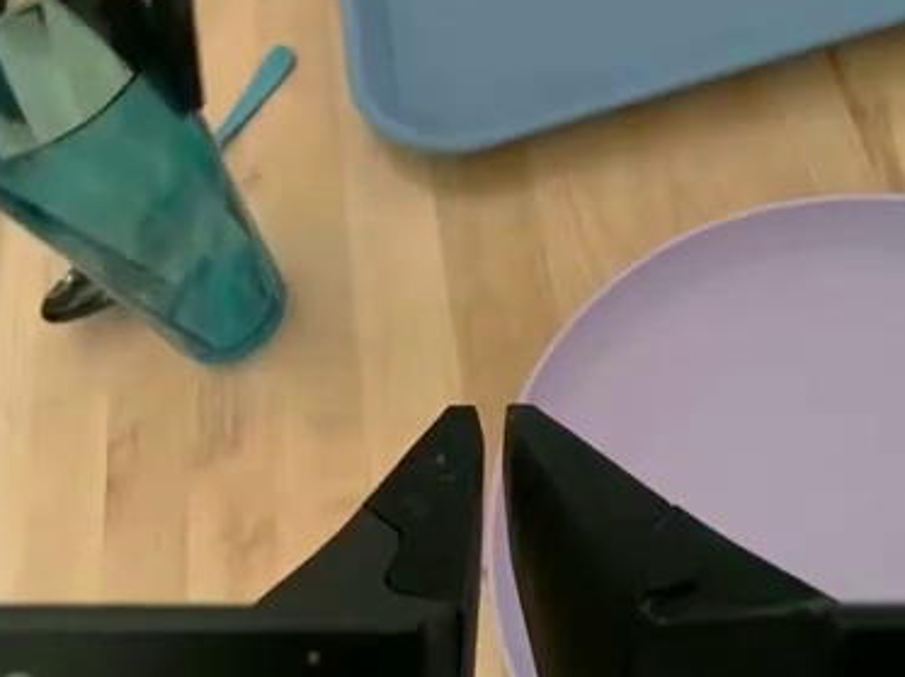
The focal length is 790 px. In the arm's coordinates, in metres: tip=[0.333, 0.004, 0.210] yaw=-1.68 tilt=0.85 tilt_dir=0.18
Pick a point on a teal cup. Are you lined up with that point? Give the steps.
Teal cup: pixel (115, 188)
Going straight down, the gripper lands at: (637, 608)
Error right in the picture ≈ -0.150 m
Error up in the picture ≈ 0.131 m
Picture right, in the arm's axes = (cos(yaw), sin(yaw)) = (cos(-1.68), sin(-1.68)) = (-0.109, -0.994)
Picture up, in the arm's axes = (-sin(yaw), cos(yaw)) = (0.994, -0.109)
Move = error right × picture right + error up × picture up = -0.150 × (-0.109, -0.994) + 0.131 × (0.994, -0.109) = (0.147, 0.135) m
Goal = tip + move = (0.333, 0.004) + (0.147, 0.135) = (0.480, 0.139) m
Length of the move = √(0.147² + 0.135²) = 0.200 m
Lined up (within 0.02 m)? 0.200 ≥ 0.02, so no
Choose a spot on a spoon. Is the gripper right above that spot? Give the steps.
Spoon: pixel (258, 88)
Going straight down, the gripper lands at: (637, 608)
Error right in the picture ≈ -0.176 m
Error up in the picture ≈ 0.287 m
Picture right, in the arm's axes = (cos(yaw), sin(yaw)) = (cos(-1.68), sin(-1.68)) = (-0.109, -0.994)
Picture up, in the arm's axes = (-sin(yaw), cos(yaw)) = (0.994, -0.109)
Move = error right × picture right + error up × picture up = -0.176 × (-0.109, -0.994) + 0.287 × (0.994, -0.109) = (0.304, 0.144) m
Goal = tip + move = (0.333, 0.004) + (0.304, 0.144) = (0.637, 0.148) m
Length of the move = √(0.304² + 0.144²) = 0.336 m
Lined up (within 0.02 m)? 0.336 ≥ 0.02, so no
